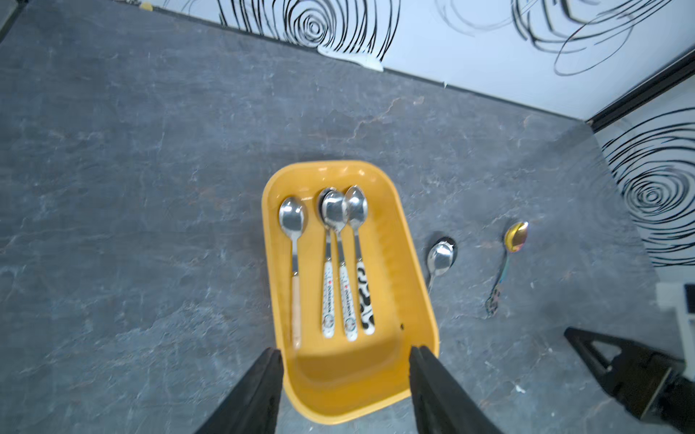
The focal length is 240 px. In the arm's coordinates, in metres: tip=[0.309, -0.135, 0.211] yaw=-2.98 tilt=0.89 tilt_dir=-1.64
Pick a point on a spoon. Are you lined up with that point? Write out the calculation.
Spoon: at (293, 216)
Spot straight below the gripper: (296, 337)
Error right in the picture ≈ -0.015 m
Error up in the picture ≈ 0.131 m
Picture right, in the arm's axes = (cos(yaw), sin(yaw)) = (cos(-2.98), sin(-2.98)) = (-0.987, -0.161)
Picture up, in the arm's axes = (-sin(yaw), cos(yaw)) = (0.161, -0.987)
Move = error right × picture right + error up × picture up = -0.015 × (-0.987, -0.161) + 0.131 × (0.161, -0.987) = (0.036, -0.127) m
Goal = tip + move = (0.309, -0.135) + (0.036, -0.127) = (0.345, -0.262) m
Length of the move = √(0.036² + (-0.127)²) = 0.132 m
Lined up (within 0.02 m)? 0.132 ≥ 0.02, so no
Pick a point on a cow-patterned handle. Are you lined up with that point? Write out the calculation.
Cow-patterned handle: at (363, 285)
Spot straight below the gripper: (296, 337)
Error right in the picture ≈ 0.080 m
Error up in the picture ≈ 0.056 m
Picture right, in the arm's axes = (cos(yaw), sin(yaw)) = (cos(-2.98), sin(-2.98)) = (-0.987, -0.161)
Picture up, in the arm's axes = (-sin(yaw), cos(yaw)) = (0.161, -0.987)
Move = error right × picture right + error up × picture up = 0.080 × (-0.987, -0.161) + 0.056 × (0.161, -0.987) = (-0.070, -0.068) m
Goal = tip + move = (0.309, -0.135) + (-0.070, -0.068) = (0.239, -0.203) m
Length of the move = √((-0.070)² + (-0.068)²) = 0.098 m
Lined up (within 0.02 m)? 0.098 ≥ 0.02, so no
